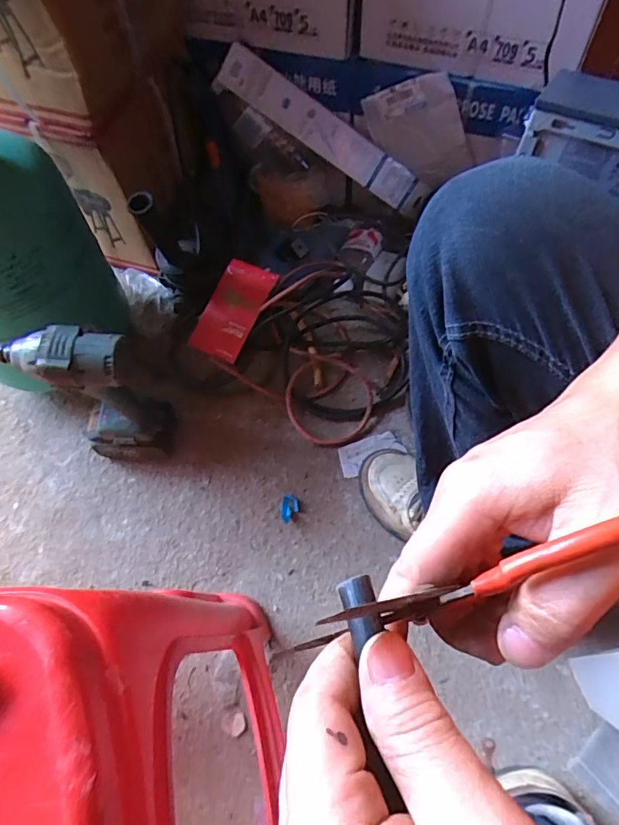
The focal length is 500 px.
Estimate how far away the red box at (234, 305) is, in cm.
80.0
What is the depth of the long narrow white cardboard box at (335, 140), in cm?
82.4
